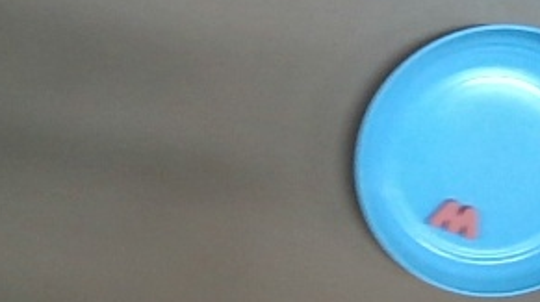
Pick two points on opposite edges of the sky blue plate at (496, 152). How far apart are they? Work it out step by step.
Physical span: about 19.4 cm
Edge pixels: (497, 26), (497, 295)
Span in the image = 295 - 26 = 269 px
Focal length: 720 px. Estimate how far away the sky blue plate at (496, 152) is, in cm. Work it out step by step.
Distance from the camera = focal length * physical span / span in the image = 720 * 19.4 / 269 = 51.9 cm
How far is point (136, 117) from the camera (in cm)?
52.1
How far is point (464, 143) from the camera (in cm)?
51.7
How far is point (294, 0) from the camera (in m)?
0.502
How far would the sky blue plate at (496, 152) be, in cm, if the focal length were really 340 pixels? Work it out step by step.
Distance from the camera = focal length * physical span / span in the image = 340 * 19.4 / 269 = 24.5 cm
